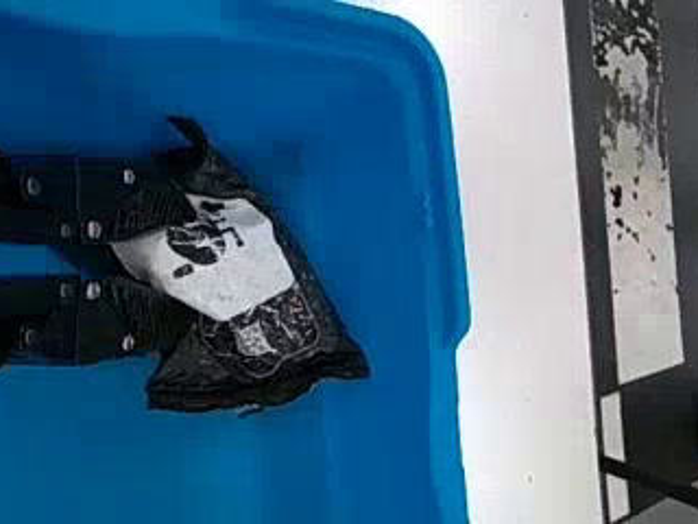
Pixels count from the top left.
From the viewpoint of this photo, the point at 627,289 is 1.545 m away.
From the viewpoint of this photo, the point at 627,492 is 1.529 m away.
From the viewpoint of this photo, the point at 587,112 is 1.456 m away.
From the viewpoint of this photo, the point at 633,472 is 1.487 m away.
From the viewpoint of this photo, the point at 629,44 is 1.560 m away.
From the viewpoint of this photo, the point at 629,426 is 1.548 m away.
